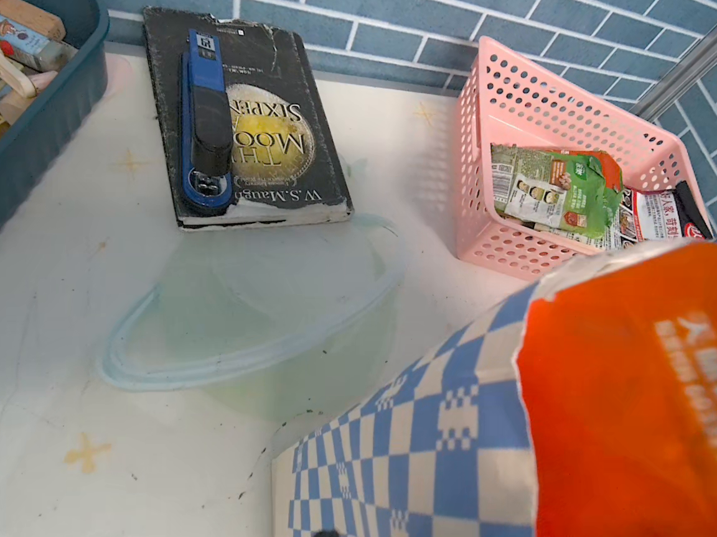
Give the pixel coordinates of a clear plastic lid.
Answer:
(247,324)

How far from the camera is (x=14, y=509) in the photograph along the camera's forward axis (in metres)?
0.26

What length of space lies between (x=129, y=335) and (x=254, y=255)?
4.15 inches

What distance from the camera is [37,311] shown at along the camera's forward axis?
0.31m

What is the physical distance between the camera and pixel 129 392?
302 mm

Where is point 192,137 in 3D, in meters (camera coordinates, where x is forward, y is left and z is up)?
(0.330, 0.118, 0.088)

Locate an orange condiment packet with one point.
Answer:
(668, 447)

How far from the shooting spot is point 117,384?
302mm

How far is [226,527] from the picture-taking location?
281 mm

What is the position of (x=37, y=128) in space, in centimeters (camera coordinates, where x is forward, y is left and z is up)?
(31.1, 20.7, 8.5)

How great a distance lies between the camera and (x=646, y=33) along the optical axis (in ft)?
1.90

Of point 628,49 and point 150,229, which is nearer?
point 150,229

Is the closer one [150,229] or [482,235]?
[150,229]

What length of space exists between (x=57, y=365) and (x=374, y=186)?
29.5 cm

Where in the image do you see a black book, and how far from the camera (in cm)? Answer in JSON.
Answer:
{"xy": [267, 156], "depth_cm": 39.4}

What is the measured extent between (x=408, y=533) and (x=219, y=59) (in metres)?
0.37

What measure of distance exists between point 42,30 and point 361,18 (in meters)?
0.28

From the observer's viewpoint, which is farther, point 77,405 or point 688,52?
point 688,52

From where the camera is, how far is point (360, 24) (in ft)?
1.58

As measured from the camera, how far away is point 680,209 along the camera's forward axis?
1.614 ft
